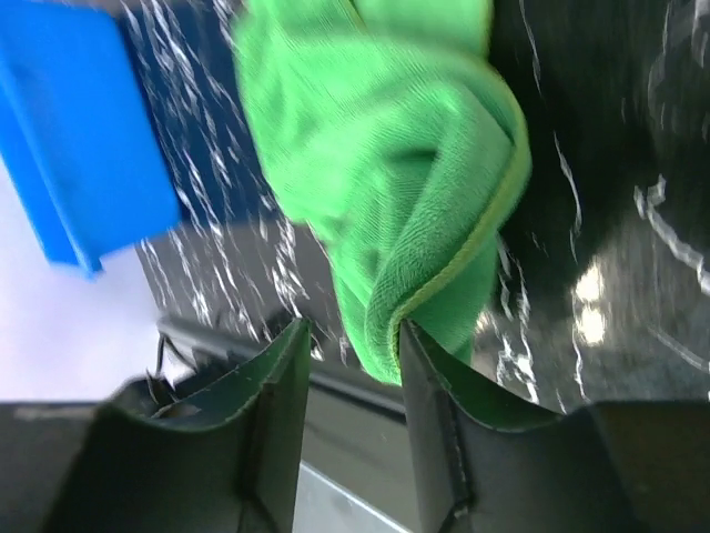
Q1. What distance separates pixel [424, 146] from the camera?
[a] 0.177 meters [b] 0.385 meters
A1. [a]

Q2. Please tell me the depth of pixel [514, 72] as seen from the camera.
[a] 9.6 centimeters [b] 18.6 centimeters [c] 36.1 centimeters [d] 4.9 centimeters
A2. [b]

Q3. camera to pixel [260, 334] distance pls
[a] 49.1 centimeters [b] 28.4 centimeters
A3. [a]

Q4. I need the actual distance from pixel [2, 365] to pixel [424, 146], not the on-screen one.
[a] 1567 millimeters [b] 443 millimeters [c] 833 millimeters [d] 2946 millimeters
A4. [c]

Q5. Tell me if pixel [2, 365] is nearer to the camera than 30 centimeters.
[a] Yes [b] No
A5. [b]

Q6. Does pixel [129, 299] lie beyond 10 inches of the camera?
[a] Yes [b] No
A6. [a]

